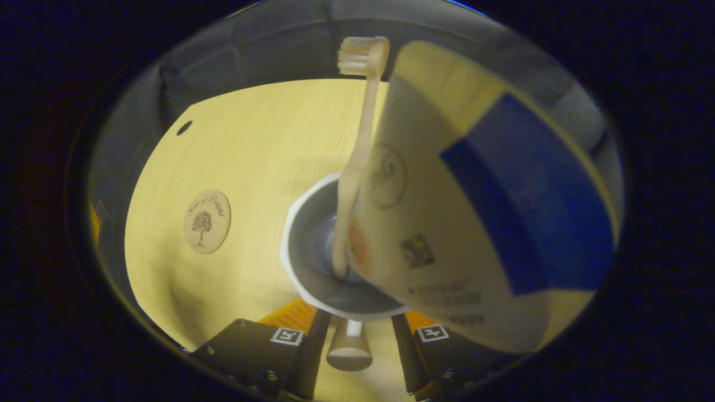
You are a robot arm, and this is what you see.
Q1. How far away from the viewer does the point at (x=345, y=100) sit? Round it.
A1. Roughly 25 centimeters

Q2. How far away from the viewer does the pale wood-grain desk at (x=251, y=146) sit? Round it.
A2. Roughly 21 centimeters

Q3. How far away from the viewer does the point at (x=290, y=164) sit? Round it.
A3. Roughly 20 centimeters

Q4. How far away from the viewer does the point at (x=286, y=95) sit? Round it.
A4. Roughly 26 centimeters

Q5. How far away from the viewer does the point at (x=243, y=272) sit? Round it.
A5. Roughly 16 centimeters

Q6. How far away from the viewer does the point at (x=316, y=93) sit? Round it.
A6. Roughly 26 centimeters

